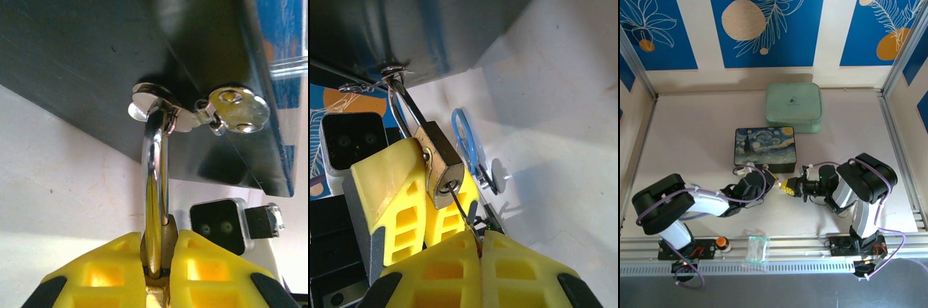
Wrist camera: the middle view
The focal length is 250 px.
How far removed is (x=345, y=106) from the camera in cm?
70.2

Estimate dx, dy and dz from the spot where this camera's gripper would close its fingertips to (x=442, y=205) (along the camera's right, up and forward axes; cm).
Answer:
(-1.6, 1.1, 1.9)

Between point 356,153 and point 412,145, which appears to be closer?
point 412,145

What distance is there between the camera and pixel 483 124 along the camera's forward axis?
0.265m

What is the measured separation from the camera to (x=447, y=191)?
108 millimetres

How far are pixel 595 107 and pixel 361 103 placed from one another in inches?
28.36

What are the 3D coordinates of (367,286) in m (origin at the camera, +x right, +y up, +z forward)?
(-0.054, -0.074, 0.143)

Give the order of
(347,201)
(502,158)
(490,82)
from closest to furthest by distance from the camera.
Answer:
(347,201) → (490,82) → (502,158)

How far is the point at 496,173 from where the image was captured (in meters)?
0.287

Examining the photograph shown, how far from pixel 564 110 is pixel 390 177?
0.073 m

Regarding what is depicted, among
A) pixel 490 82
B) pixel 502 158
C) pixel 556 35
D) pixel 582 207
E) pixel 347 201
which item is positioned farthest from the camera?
pixel 502 158

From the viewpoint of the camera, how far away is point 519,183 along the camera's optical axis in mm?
193

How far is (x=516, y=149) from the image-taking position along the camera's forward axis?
17.1 centimetres

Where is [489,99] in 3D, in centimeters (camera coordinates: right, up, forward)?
(2.0, 4.3, 20.0)

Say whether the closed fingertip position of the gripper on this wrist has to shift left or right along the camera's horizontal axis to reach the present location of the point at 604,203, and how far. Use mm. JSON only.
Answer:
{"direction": "right", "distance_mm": 41}

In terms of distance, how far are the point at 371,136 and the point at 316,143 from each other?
0.620 meters

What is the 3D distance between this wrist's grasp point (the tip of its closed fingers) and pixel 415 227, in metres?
0.036

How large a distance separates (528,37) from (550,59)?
0.69 inches

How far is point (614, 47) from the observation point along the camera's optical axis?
0.056 m

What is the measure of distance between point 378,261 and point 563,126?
0.099 metres

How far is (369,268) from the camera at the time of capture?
116mm

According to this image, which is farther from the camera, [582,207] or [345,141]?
[345,141]

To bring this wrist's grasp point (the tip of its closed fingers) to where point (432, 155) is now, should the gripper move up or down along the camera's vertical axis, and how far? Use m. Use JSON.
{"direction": "up", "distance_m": 0.033}

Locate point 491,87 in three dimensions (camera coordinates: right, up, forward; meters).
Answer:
(0.020, 0.048, 0.179)

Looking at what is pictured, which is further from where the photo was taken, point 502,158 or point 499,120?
point 502,158

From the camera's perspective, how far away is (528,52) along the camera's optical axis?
101 millimetres

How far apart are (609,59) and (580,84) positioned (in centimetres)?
1.5
